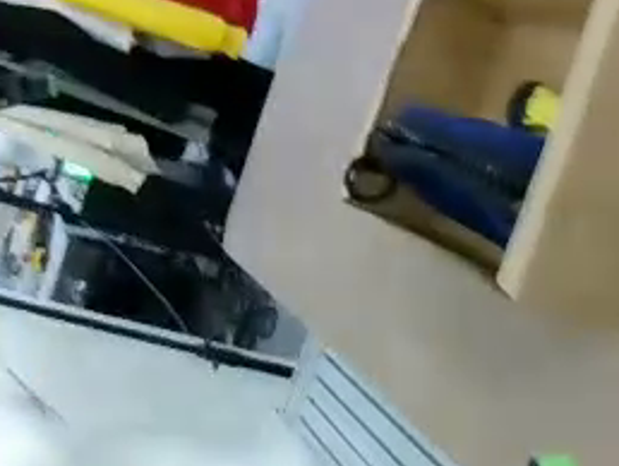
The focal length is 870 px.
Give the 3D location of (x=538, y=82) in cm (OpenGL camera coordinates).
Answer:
(16.7, 10.9, -61.4)

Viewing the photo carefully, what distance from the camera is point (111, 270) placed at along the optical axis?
3510mm

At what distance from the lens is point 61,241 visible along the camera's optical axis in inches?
123.61

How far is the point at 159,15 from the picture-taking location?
6.280ft

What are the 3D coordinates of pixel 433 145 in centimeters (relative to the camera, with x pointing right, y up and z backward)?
(8.0, 5.6, -55.5)

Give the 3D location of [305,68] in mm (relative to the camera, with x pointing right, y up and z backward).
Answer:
(-4, 199, -1043)

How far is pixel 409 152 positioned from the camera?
58.2cm

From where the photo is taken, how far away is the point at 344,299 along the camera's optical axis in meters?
0.808

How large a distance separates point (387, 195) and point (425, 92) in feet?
0.284

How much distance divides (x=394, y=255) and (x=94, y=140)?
1449mm

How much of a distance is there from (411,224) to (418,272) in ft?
0.200

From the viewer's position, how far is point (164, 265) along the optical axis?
358.2 centimetres

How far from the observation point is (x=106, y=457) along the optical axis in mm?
910

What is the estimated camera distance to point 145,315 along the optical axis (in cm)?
348.3

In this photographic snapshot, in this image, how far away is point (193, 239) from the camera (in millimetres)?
3145
